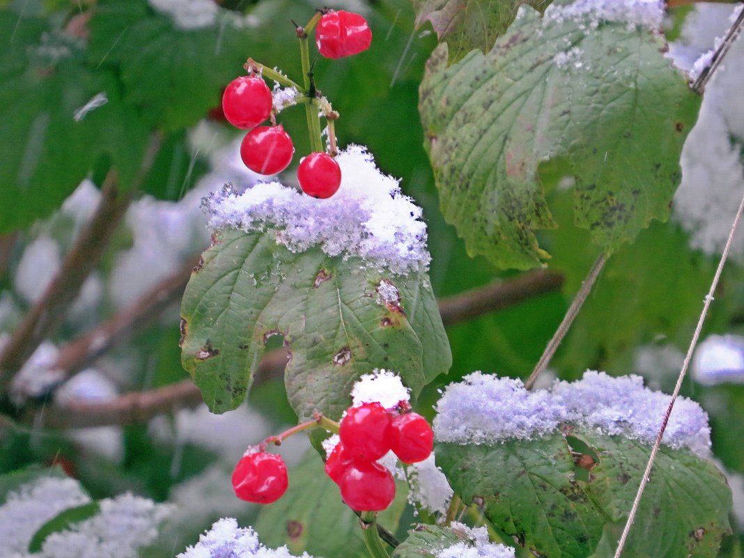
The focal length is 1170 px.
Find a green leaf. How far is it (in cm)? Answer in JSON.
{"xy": [556, 124], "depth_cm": 23.4}
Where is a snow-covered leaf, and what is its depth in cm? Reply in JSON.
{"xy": [306, 323], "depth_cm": 20.6}
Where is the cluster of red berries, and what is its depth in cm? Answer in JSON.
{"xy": [347, 458], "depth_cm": 19.2}
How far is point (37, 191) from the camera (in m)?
0.31
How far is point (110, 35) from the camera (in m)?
0.31
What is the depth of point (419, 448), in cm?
18.9
